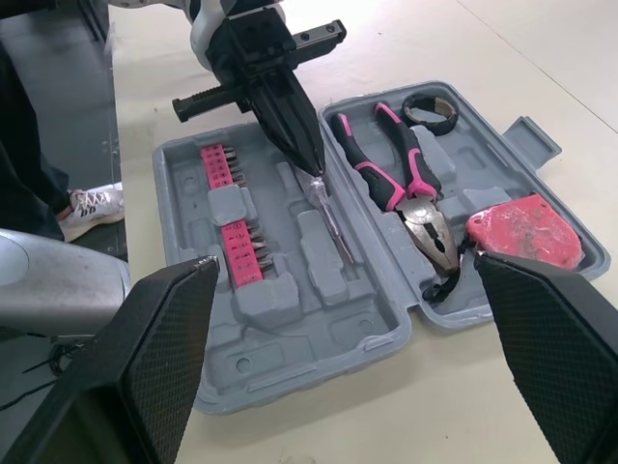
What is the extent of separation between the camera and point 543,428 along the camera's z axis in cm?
7.4

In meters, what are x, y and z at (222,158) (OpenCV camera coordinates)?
(-0.064, -0.054, 0.276)

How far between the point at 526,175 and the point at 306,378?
19.9 cm

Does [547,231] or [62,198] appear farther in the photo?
[62,198]

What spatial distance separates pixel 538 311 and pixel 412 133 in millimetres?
229

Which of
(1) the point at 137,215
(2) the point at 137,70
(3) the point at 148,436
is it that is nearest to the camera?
(3) the point at 148,436

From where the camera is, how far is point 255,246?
0.232 meters

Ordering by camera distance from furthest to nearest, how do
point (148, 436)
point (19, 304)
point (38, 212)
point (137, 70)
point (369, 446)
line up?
point (38, 212), point (137, 70), point (19, 304), point (369, 446), point (148, 436)

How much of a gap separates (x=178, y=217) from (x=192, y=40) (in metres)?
0.114

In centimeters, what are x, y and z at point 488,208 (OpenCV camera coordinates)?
(11.3, -1.5, 23.9)

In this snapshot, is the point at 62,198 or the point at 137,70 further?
the point at 62,198

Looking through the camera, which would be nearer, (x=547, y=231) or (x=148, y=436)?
(x=148, y=436)

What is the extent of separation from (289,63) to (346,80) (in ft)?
0.421

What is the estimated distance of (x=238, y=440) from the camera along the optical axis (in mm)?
179

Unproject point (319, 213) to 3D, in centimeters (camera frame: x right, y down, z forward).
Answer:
(0.6, -1.3, 24.5)

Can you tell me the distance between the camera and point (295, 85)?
9.62 inches

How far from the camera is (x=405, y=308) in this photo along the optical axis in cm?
20.1

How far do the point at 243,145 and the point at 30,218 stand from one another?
2.653 feet

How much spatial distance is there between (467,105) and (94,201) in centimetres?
111.1

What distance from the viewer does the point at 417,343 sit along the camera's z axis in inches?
8.12

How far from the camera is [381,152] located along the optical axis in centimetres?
28.3

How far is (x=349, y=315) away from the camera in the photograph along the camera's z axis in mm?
209

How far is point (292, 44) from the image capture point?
22.8 cm
